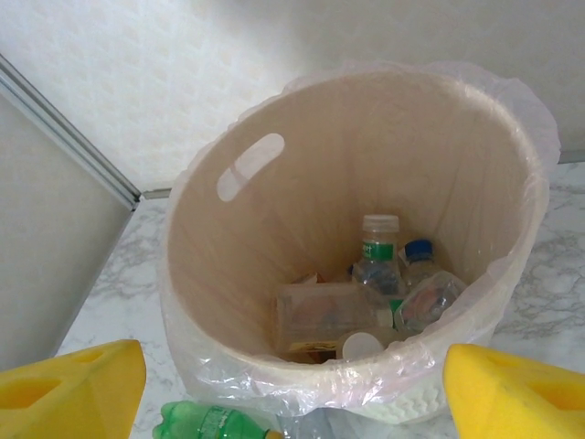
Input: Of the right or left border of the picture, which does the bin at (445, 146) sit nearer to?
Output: right
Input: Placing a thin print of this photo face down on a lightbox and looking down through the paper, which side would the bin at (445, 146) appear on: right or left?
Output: left
